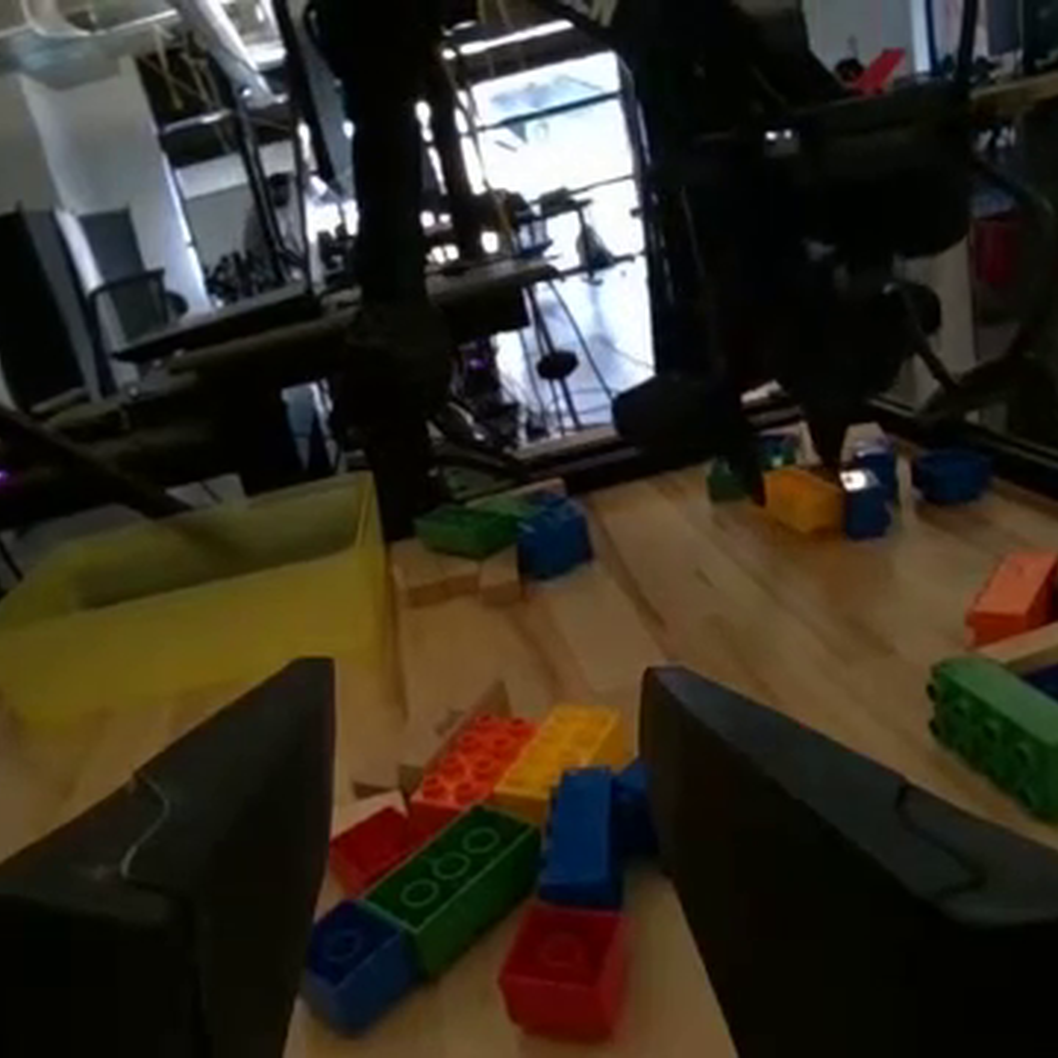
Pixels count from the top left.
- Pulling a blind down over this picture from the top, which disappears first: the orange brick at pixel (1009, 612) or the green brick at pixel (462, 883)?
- The orange brick.
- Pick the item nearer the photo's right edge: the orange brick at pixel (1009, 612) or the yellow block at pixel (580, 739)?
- The orange brick.
